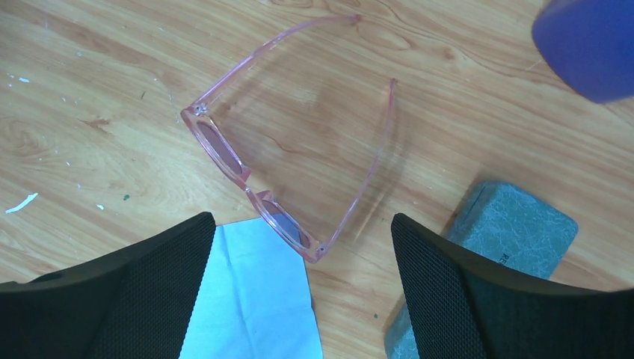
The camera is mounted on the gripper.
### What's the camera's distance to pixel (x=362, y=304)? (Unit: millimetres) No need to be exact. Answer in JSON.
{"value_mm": 269}

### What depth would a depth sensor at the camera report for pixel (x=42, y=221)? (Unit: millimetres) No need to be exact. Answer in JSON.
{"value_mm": 280}

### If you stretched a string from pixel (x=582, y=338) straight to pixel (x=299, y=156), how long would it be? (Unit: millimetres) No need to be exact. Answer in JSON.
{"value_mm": 226}

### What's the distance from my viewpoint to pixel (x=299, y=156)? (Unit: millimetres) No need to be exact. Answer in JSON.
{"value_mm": 264}

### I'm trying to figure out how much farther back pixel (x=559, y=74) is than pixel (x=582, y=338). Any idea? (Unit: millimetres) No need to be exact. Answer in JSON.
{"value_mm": 197}

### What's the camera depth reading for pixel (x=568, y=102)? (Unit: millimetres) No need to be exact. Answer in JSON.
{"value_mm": 249}

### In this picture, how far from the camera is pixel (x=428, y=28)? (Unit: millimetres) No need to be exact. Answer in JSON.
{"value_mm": 251}

